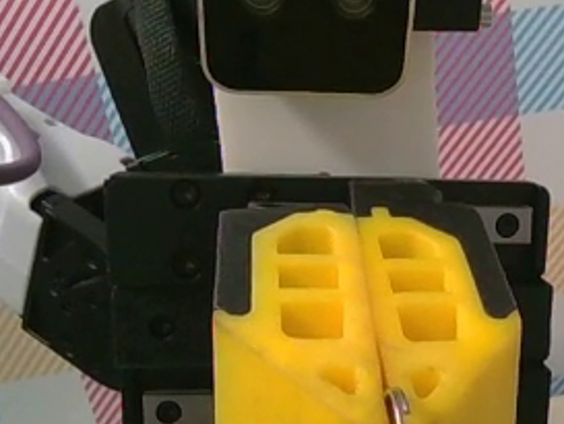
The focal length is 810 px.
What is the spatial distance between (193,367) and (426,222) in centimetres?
6.5

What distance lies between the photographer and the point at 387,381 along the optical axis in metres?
0.115

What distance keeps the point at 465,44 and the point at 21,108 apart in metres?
0.445

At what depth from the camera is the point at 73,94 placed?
72.0cm

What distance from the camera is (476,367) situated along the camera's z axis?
0.116m

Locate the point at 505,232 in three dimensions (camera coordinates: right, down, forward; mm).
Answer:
(53, 5, 188)

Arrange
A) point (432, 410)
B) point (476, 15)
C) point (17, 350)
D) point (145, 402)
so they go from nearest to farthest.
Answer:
point (432, 410) → point (476, 15) → point (145, 402) → point (17, 350)

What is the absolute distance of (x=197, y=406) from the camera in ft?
0.629

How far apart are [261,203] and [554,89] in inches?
22.83

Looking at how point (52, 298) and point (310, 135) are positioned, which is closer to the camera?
point (310, 135)

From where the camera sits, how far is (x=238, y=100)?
184 millimetres

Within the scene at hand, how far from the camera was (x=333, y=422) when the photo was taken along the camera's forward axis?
0.109m

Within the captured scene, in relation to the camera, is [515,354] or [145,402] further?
[145,402]

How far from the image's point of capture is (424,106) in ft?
0.595

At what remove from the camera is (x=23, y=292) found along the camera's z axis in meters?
0.304

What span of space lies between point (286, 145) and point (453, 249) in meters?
0.055

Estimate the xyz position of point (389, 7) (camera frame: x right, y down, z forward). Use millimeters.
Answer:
(21, -40, 162)

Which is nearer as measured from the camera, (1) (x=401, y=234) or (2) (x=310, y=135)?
(1) (x=401, y=234)

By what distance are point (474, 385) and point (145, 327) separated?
90 mm

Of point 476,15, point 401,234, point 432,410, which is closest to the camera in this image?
point 432,410

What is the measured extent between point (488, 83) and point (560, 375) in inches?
11.68

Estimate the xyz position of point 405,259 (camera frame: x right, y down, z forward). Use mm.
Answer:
(22, 8, 143)

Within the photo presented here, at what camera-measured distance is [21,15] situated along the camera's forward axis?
705 millimetres
